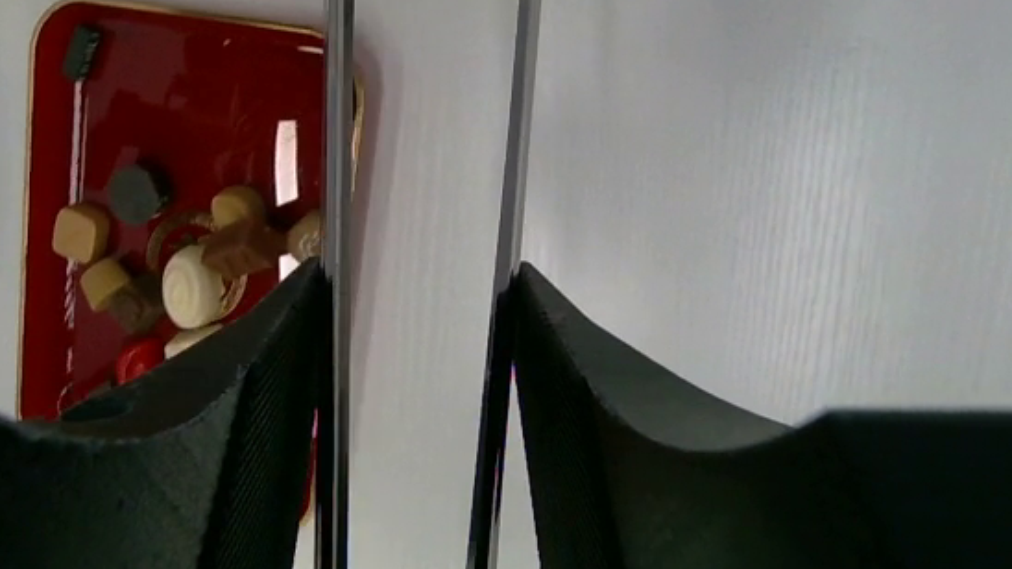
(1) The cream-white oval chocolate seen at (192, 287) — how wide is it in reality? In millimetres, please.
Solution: 28 mm
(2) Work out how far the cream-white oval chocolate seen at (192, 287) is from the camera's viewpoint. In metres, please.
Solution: 0.338 m
